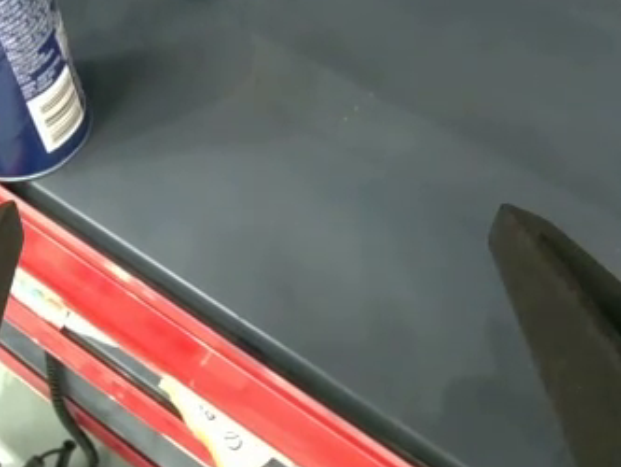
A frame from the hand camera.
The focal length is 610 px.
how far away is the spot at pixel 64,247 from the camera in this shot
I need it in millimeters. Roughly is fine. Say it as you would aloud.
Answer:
two hundred forty-eight millimetres
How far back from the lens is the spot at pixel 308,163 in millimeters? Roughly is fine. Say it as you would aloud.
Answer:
two hundred seventy-five millimetres
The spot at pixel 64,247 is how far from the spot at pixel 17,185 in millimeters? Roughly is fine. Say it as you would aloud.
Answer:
thirty-seven millimetres
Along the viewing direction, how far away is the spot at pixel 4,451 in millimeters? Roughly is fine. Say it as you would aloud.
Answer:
nine hundred eighty-nine millimetres
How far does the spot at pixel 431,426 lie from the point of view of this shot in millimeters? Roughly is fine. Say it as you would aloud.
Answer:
two hundred twenty-four millimetres
